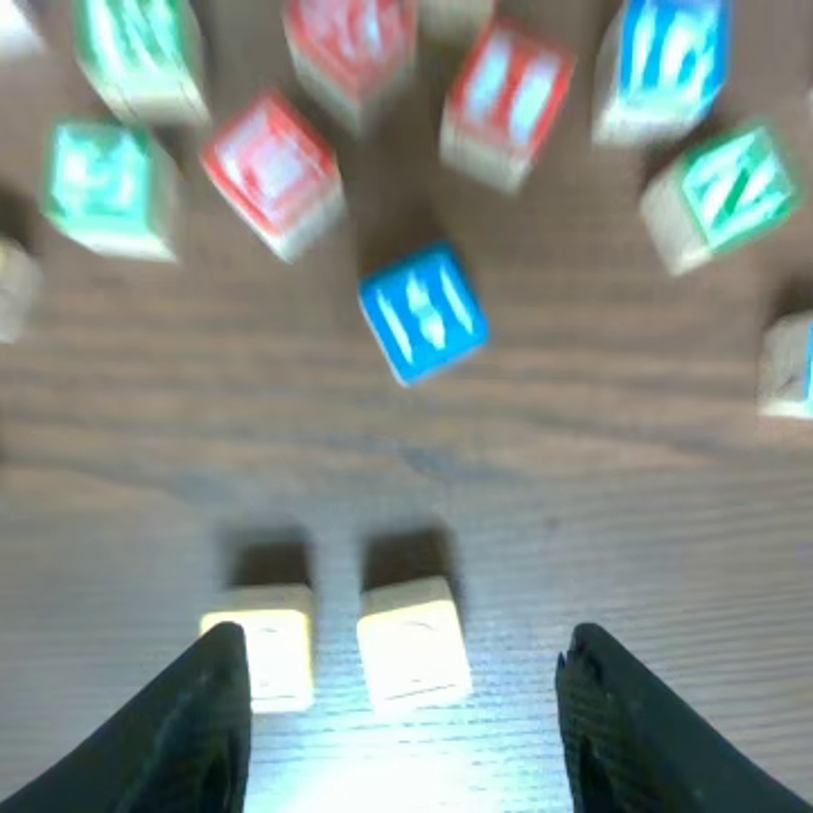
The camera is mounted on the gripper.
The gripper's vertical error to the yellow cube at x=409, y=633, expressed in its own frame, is 0.085m down.
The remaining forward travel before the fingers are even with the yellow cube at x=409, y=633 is 0.097m.
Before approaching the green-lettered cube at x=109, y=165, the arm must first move 0.085m left and 0.041m up.
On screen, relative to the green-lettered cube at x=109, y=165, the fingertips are lower.
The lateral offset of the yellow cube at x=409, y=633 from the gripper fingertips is 0.004m right.
